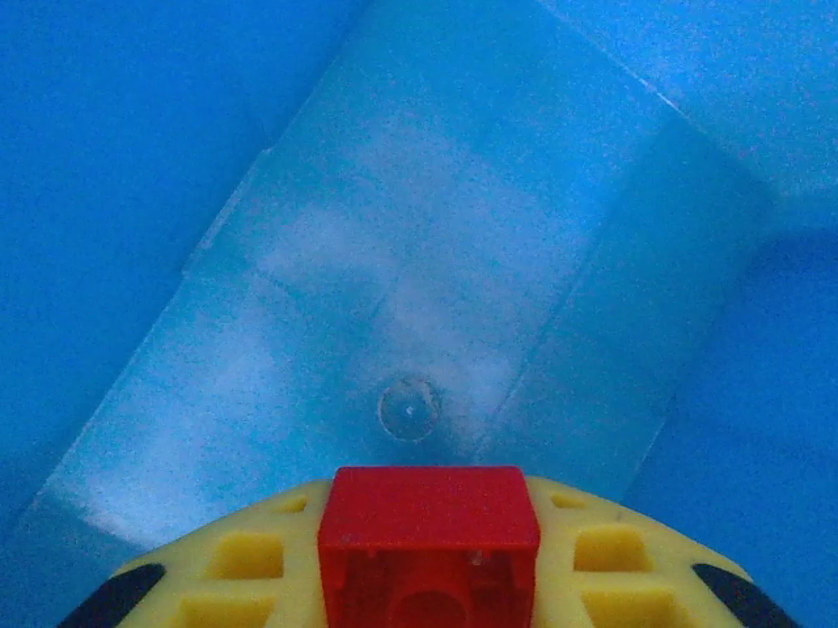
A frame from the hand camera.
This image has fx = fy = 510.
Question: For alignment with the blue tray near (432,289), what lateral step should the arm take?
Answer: right 0.2 cm

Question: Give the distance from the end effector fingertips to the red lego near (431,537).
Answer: 3.1 cm

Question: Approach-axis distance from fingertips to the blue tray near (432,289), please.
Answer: 5.0 cm

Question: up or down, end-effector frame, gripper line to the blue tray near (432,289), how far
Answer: up 2.2 cm

